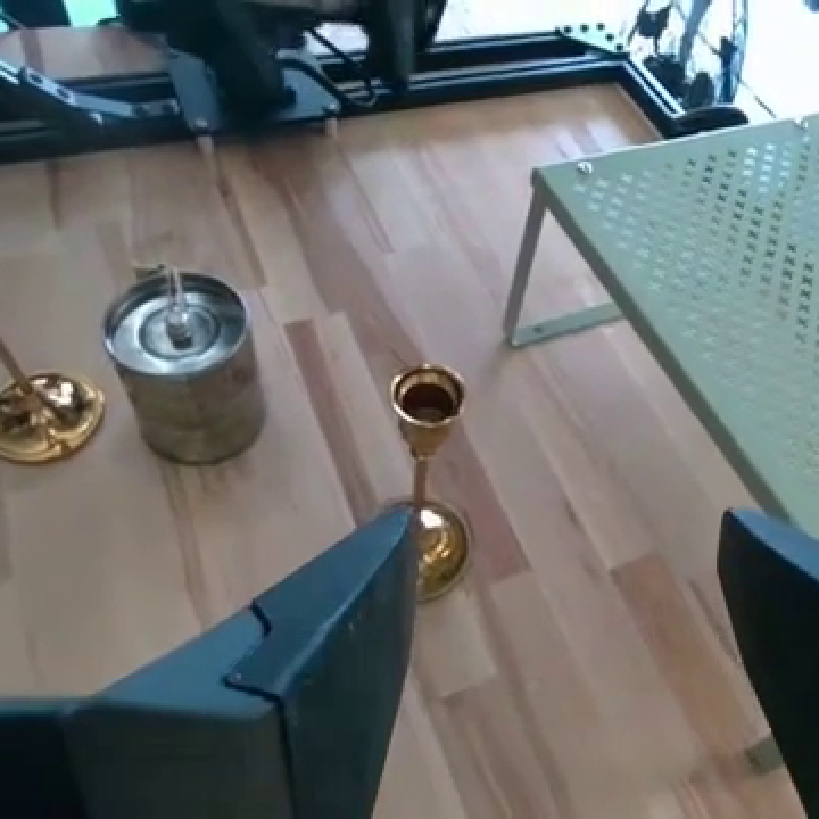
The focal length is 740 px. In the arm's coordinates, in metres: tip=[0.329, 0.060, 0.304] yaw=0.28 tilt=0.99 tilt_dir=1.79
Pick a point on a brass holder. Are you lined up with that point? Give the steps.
Brass holder: pixel (46, 410)
Where the gripper would land if lowered straight down: (476, 816)
Offset right in the image ≈ -0.264 m
Offset up in the image ≈ 0.205 m
Image right, in the arm's axes = (cos(yaw), sin(yaw)) = (cos(0.28), sin(0.28)) = (0.961, 0.276)
Image up, in the arm's axes = (-sin(yaw), cos(yaw)) = (-0.276, 0.961)
Move = offset right * image right + offset up * image up = -0.264 * (0.961, 0.276) + 0.205 * (-0.276, 0.961) = (-0.310, 0.124) m
Goal = tip + move = (0.329, 0.060) + (-0.310, 0.124) = (0.019, 0.184) m
Length of the move = sqrt((-0.310)^2 + 0.124^2) = 0.334 m
Lined up (within 0.02 m)? 0.334 >= 0.02, so no
